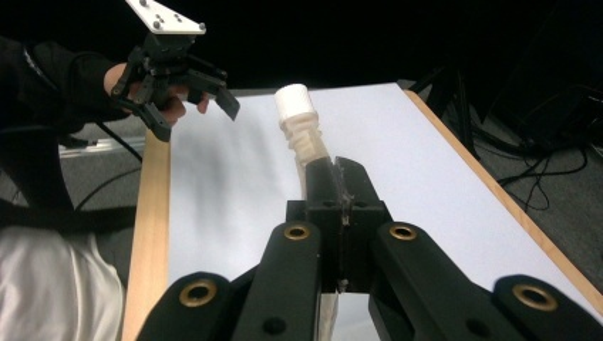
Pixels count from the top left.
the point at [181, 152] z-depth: 0.526 m.
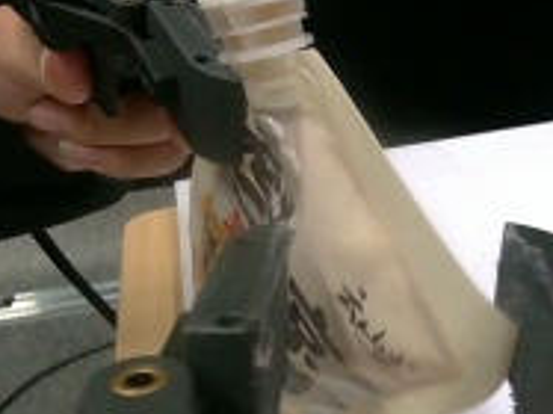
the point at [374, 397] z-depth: 0.113 m.
